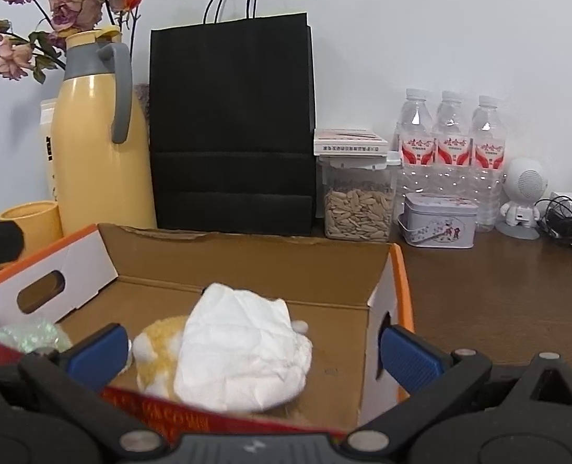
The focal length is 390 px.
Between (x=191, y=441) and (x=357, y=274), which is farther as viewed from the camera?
(x=357, y=274)

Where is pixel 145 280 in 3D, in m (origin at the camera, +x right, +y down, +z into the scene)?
(-0.159, 0.055, 0.420)

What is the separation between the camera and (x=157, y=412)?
162mm

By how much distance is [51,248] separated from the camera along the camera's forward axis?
34.0 centimetres

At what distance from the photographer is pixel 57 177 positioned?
461 millimetres

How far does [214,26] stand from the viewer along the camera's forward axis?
0.515m

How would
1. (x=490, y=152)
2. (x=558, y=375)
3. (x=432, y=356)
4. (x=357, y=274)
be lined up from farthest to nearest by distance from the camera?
(x=490, y=152) > (x=357, y=274) > (x=432, y=356) > (x=558, y=375)

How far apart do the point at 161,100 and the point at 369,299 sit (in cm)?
42.7

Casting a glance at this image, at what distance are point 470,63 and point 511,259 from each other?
335 mm

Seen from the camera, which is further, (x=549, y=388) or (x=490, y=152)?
(x=490, y=152)

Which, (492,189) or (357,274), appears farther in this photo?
(492,189)

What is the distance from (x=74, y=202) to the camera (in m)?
0.457

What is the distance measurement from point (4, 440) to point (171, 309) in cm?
34.1

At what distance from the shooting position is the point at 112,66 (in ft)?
1.435

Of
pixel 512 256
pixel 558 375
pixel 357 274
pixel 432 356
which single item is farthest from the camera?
pixel 512 256

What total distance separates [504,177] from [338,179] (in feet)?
1.002

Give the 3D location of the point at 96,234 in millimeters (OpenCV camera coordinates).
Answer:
(-216, 2, 406)

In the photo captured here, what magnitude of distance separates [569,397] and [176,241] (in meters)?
0.377

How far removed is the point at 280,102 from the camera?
52.8cm

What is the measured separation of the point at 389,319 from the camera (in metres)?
0.272

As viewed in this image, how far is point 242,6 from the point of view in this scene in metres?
0.590

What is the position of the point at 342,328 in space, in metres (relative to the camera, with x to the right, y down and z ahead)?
(0.052, 0.088, 0.344)

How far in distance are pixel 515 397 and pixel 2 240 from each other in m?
0.184
